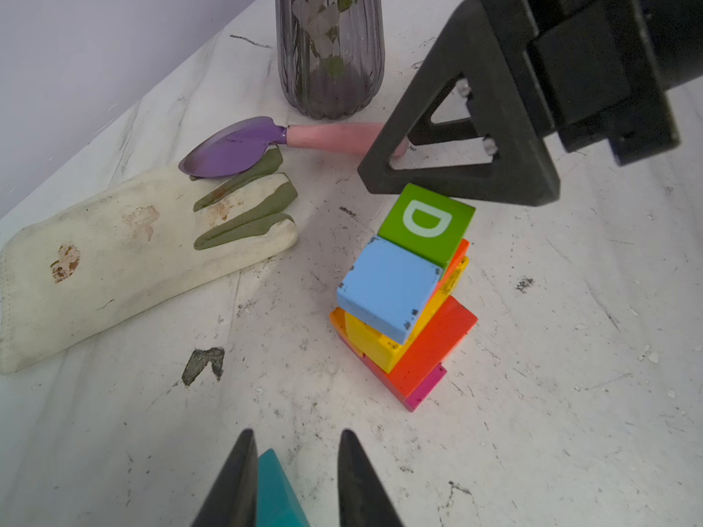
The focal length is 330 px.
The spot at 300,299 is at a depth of 9 inches.
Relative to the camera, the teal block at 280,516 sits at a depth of 6 inches.
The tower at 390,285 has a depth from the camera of 5 inches.
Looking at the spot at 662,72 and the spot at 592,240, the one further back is the spot at 592,240.
